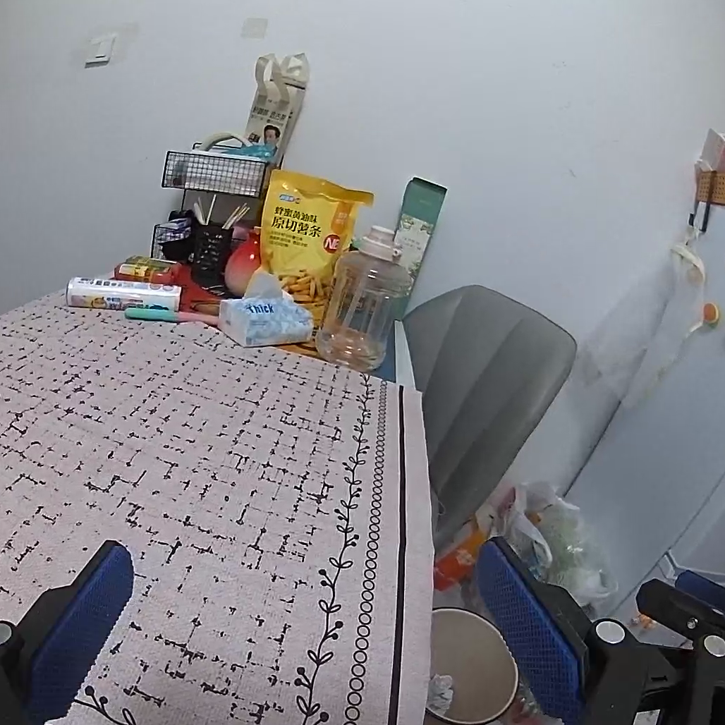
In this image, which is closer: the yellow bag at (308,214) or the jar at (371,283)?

The jar

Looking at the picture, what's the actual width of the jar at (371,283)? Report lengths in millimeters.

~113 millimeters

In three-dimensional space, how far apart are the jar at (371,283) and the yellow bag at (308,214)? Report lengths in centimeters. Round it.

~24 centimeters

